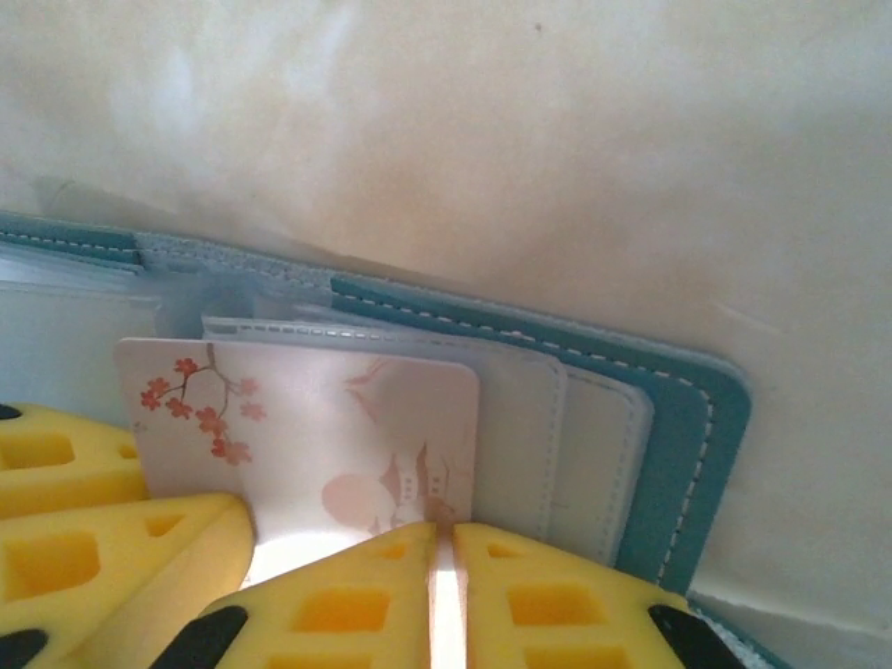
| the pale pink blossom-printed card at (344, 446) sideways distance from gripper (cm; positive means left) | 1.6 |
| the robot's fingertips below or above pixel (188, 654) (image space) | above |
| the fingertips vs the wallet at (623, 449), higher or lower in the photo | lower |
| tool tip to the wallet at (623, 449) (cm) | 3.7 |
